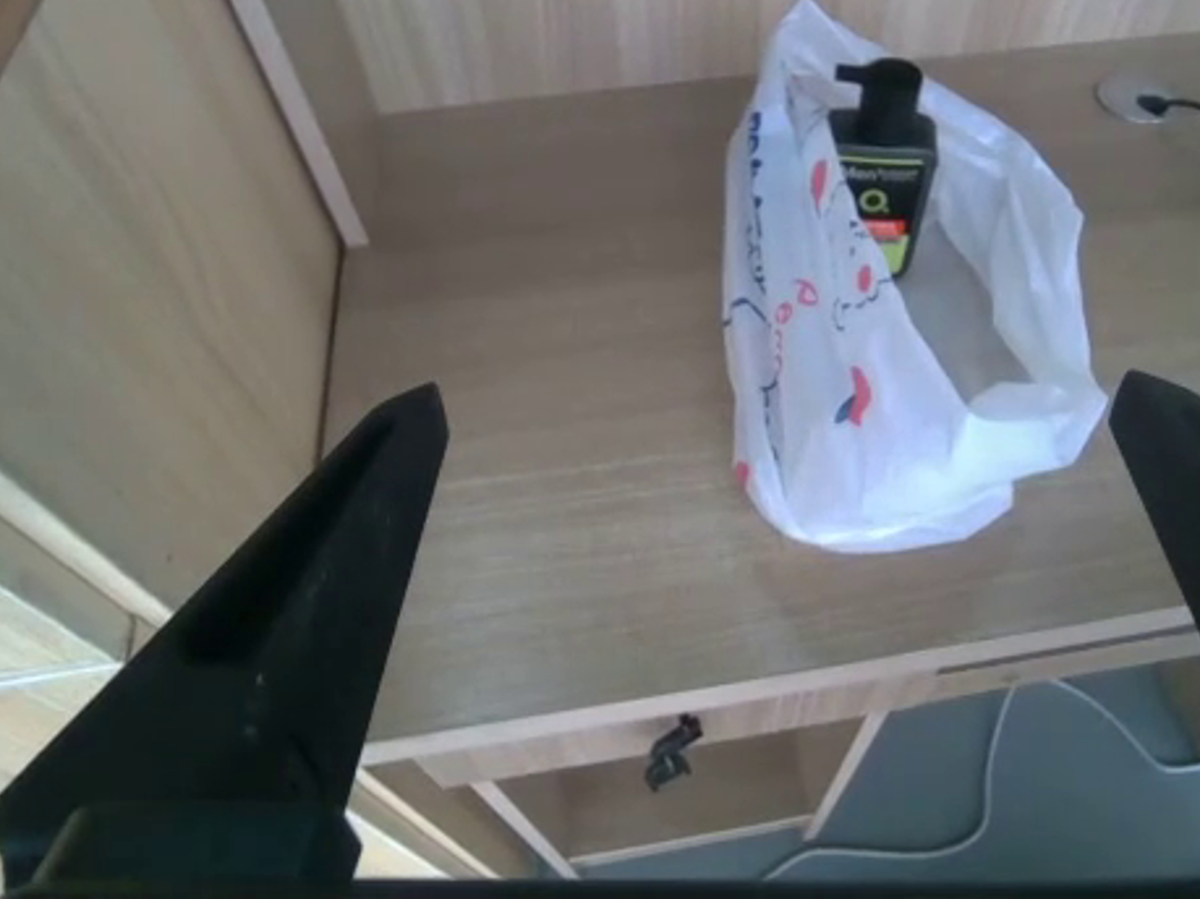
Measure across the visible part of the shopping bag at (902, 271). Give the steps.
Actual size: about 21.1 cm
Endpoints: (722, 286), (1079, 258)
Apparent size = sqrt((1079 - 722)^2 + (286 - 258)^2) = 358 px
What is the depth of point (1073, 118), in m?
0.65
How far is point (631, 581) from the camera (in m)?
0.43
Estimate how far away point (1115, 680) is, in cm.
115.2
